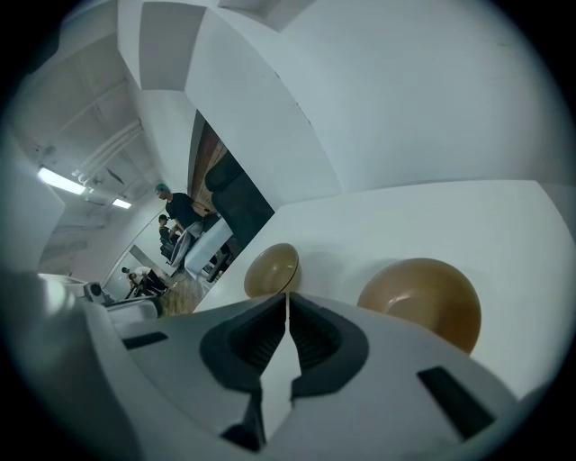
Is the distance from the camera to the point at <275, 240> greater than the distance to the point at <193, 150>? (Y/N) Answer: N
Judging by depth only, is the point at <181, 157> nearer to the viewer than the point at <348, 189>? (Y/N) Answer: N
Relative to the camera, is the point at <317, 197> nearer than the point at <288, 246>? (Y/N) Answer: N
